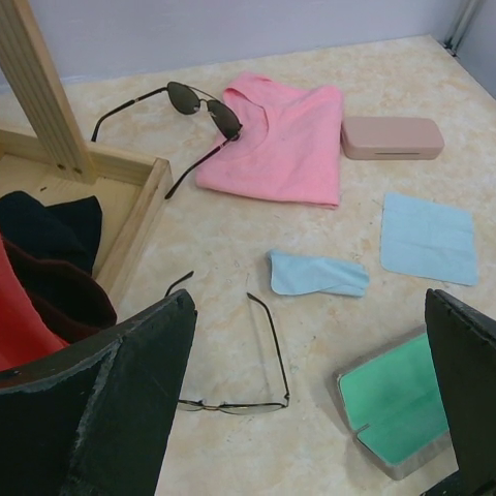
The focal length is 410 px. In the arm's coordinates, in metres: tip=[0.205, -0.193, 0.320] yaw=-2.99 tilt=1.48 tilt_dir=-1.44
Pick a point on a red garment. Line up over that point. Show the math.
Red garment: pixel (9, 333)
Spot straight below the gripper: (260, 442)
Error right in the image: about -0.126 m
Error up in the image: about -0.001 m
Image right, in the arm's axes = (cos(yaw), sin(yaw)) = (cos(-2.99), sin(-2.99)) = (-0.989, -0.151)
Image up, in the arm's axes = (-sin(yaw), cos(yaw)) = (0.151, -0.989)
Move = error right * image right + error up * image up = -0.126 * (-0.989, -0.151) + (-0.001) * (0.151, -0.989) = (0.124, 0.020) m
Target = tip + move = (0.205, -0.193) + (0.124, 0.020) = (0.329, -0.173) m
Distance to move = sqrt(0.124^2 + 0.020^2) = 0.126 m
Lined up before moving (within 0.02 m)? 0.126 >= 0.02, so no
